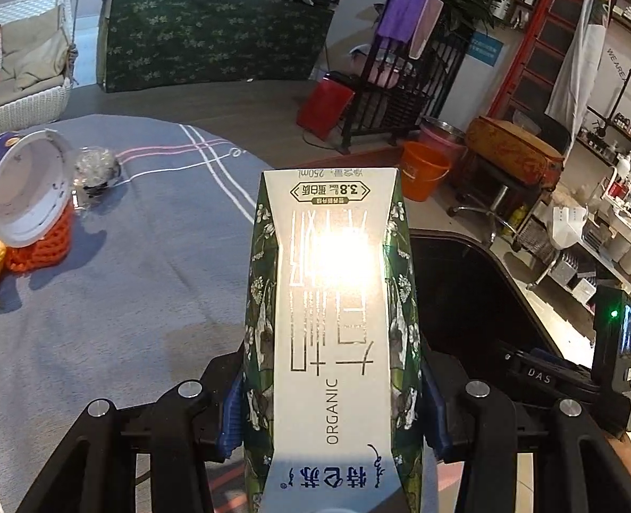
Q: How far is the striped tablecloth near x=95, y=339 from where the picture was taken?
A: 6.7 inches.
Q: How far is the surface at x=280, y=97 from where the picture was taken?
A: 83.4 inches.
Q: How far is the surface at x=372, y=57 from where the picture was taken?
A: 50.4 inches.
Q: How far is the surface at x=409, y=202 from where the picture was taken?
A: 67.9 inches.
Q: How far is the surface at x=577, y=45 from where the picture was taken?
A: 41.8 inches.
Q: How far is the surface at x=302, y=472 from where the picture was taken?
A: 2.6 inches.
